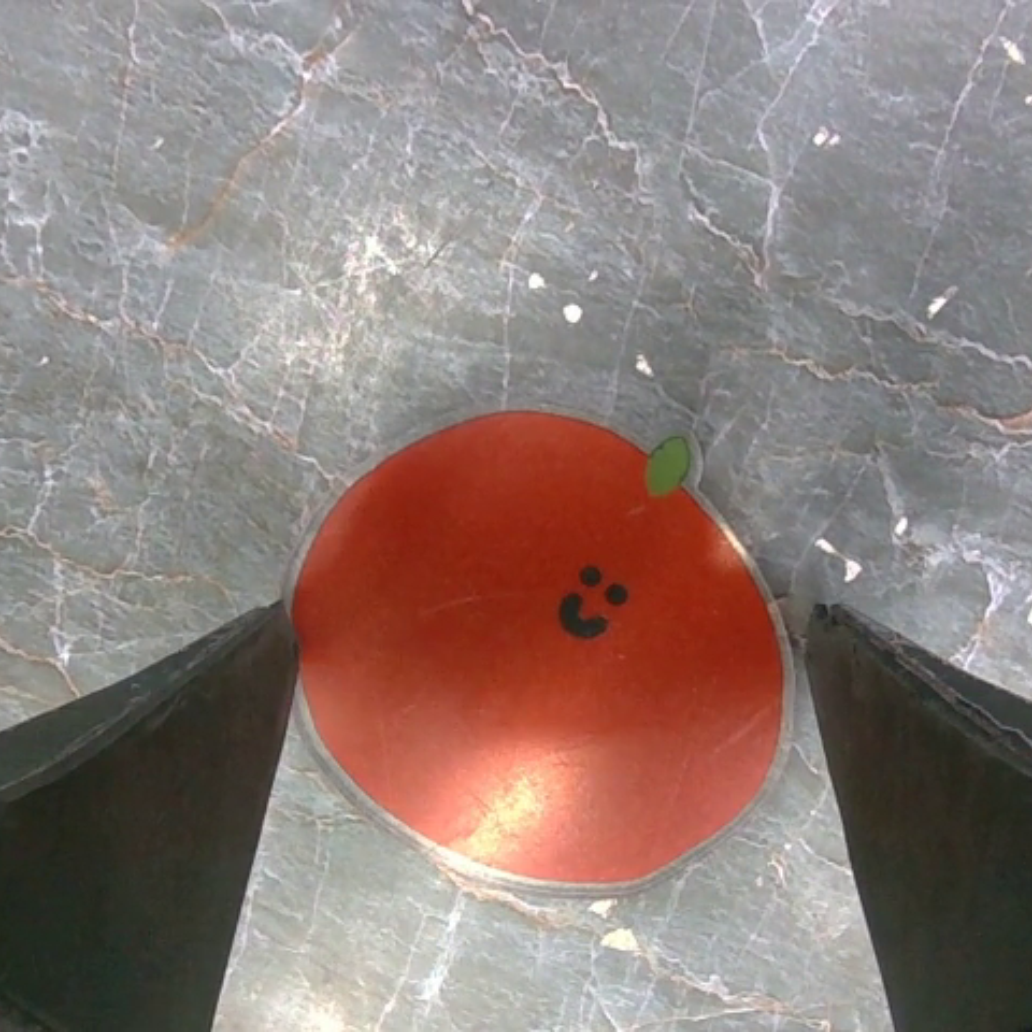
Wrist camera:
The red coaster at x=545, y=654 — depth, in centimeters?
15.0 centimeters
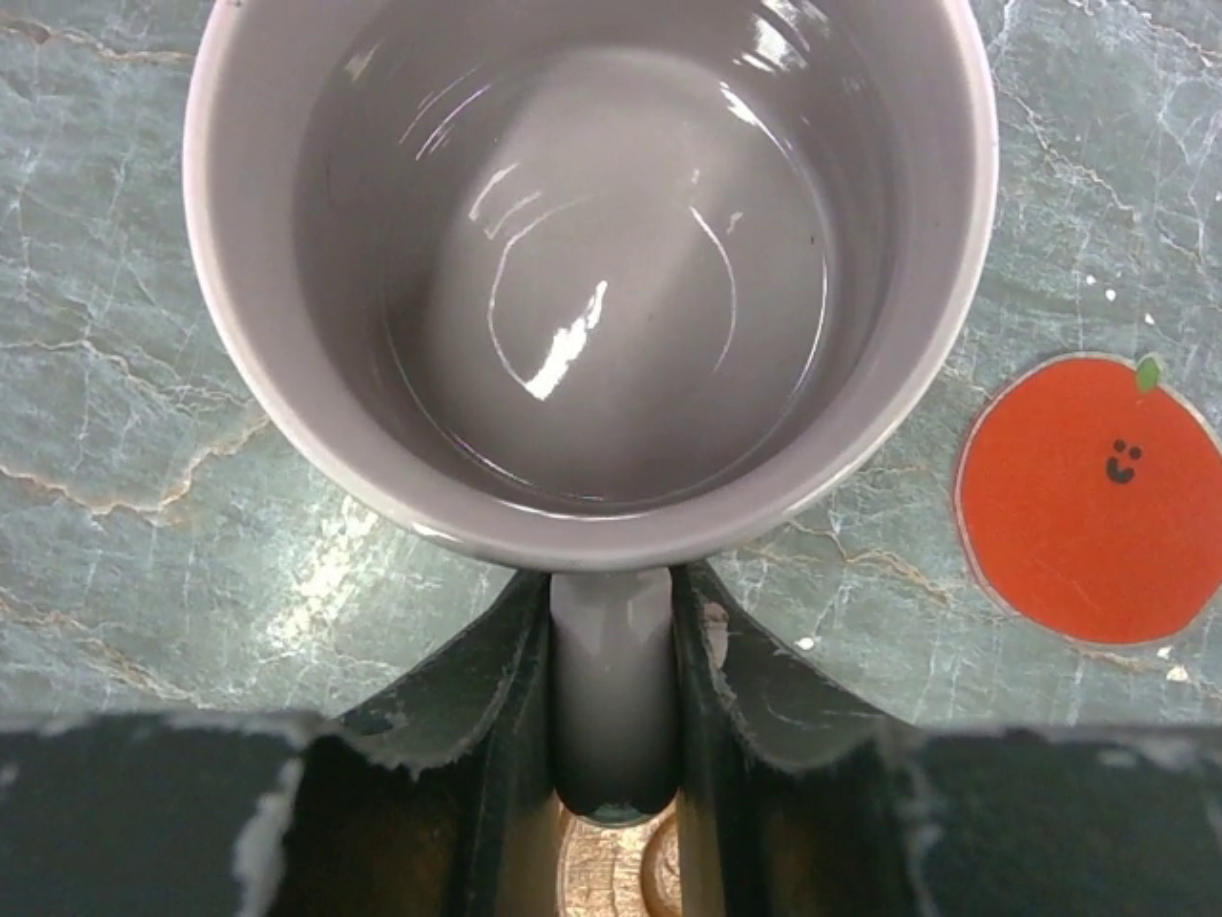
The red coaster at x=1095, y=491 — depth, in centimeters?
23.3 centimeters
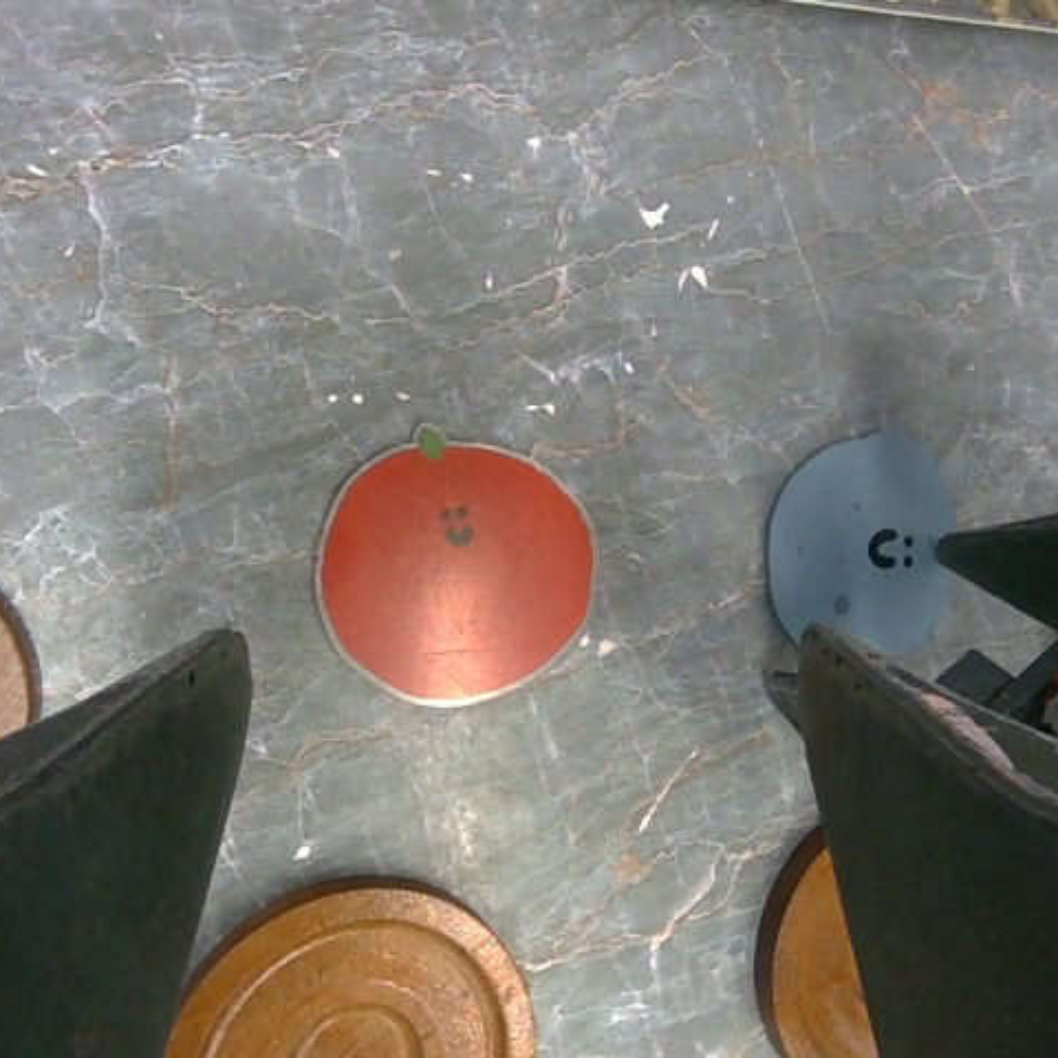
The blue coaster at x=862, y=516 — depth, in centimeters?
34.5 centimeters
